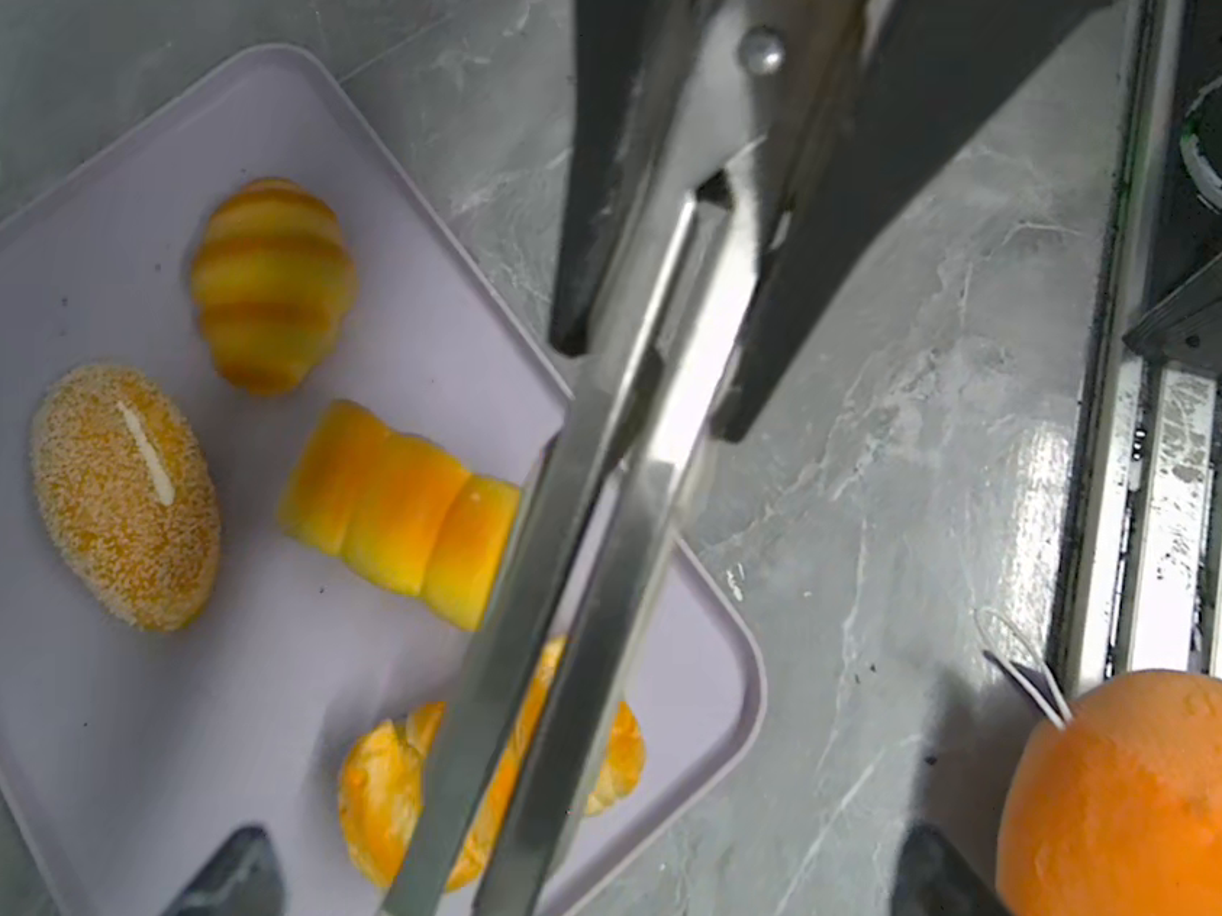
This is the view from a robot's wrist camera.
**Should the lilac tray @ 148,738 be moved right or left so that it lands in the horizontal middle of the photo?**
Right

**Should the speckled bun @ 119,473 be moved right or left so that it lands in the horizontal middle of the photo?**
Right

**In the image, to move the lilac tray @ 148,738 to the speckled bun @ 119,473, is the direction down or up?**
Up

